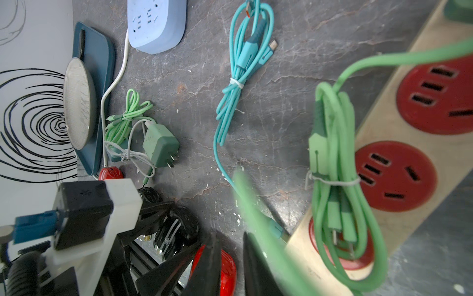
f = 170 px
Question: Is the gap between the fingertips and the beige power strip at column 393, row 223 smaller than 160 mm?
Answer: Yes

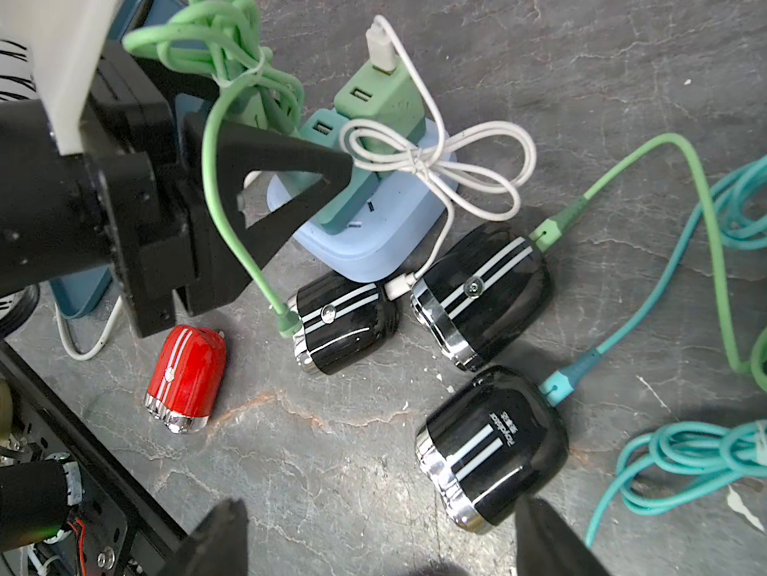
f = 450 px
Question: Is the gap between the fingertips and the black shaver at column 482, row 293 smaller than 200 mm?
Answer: Yes

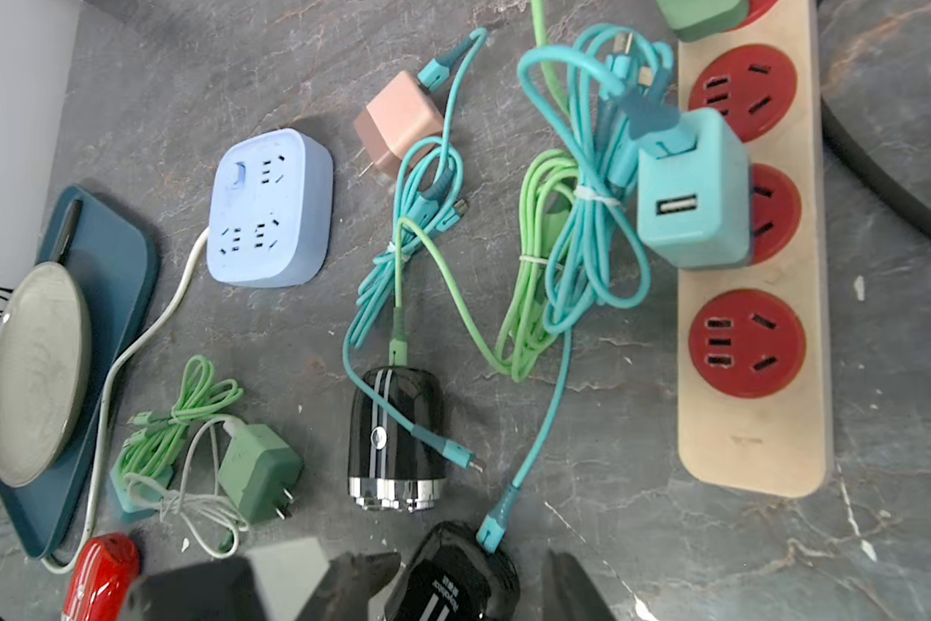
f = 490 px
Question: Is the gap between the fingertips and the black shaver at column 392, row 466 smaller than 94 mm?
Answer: No

